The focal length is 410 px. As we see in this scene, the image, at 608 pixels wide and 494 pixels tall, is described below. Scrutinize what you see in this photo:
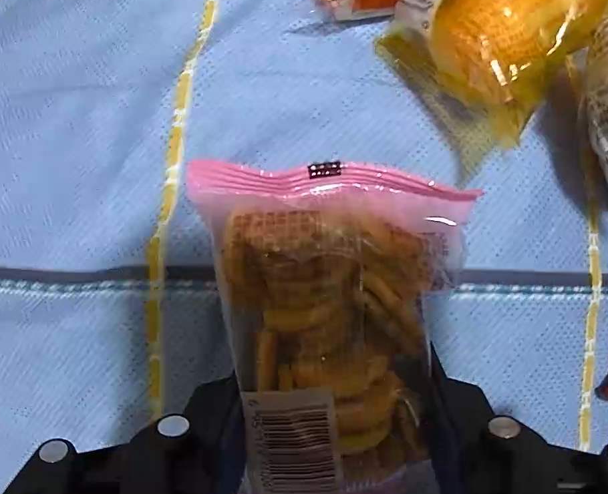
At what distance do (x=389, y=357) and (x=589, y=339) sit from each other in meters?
0.085

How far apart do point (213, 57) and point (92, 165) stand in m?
0.058

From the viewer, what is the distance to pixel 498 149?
12.9 centimetres

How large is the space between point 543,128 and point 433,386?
107mm

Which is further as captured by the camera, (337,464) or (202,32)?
(202,32)

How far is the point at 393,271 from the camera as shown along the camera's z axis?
0.085 metres

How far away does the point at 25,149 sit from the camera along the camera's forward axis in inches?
5.03

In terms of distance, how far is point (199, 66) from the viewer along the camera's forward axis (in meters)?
0.137

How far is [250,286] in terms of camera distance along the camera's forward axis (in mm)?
85

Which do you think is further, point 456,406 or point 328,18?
point 328,18

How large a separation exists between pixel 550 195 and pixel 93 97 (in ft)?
0.555

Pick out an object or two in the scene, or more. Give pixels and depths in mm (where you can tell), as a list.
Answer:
- blue tablecloth (41, 142): 128 mm
- yellow bag (508, 23)

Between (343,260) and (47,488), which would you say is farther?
(343,260)

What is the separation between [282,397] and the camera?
0.278ft

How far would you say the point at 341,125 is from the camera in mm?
132

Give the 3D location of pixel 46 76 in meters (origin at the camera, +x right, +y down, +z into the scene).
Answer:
(-0.105, -0.068, 0.132)

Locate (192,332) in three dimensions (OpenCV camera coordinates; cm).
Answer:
(-3.3, 2.5, 11.9)

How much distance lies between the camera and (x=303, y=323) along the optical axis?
0.084m
